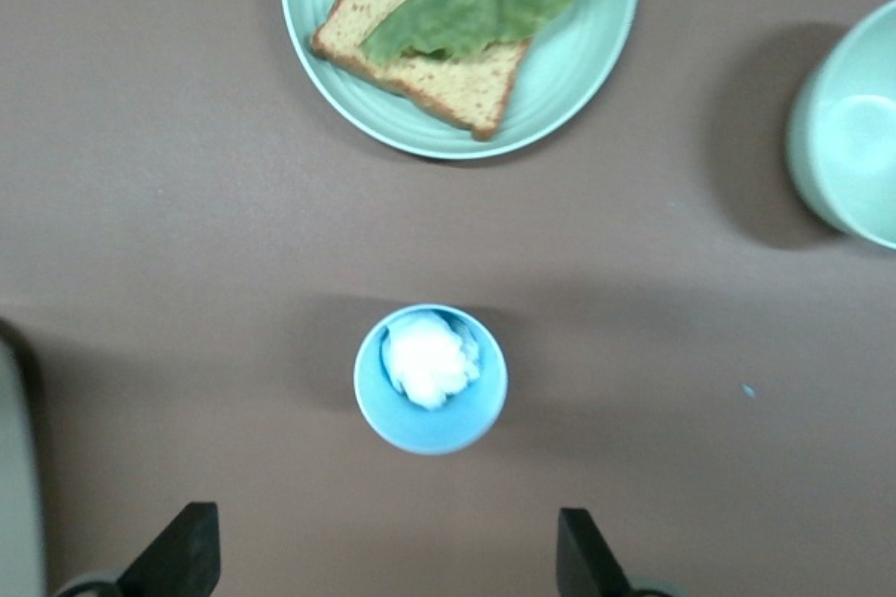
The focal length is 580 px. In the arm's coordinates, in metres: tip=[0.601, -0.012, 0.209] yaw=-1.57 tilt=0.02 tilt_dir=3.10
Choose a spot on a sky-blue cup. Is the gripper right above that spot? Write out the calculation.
Sky-blue cup: pixel (445, 429)
Going straight down, the gripper lands at: (408, 395)
Gap right in the image ≈ 0.021 m
Gap up in the image ≈ -0.015 m
Image right, in the arm's axes = (cos(yaw), sin(yaw)) = (cos(-1.57), sin(-1.57)) = (0.001, -1.000)
Image up, in the arm's axes = (-sin(yaw), cos(yaw)) = (1.000, 0.001)
Move = gap right × image right + gap up × image up = 0.021 × (0.001, -1.000) + (-0.015) × (1.000, 0.001) = (-0.015, -0.021) m
Target = tip + move = (0.601, -0.012) + (-0.015, -0.021) = (0.586, -0.033) m
Length of the move = √((-0.015)² + (-0.021)²) = 0.026 m
Lined up (within 0.02 m)? 0.026 ≥ 0.02, so no
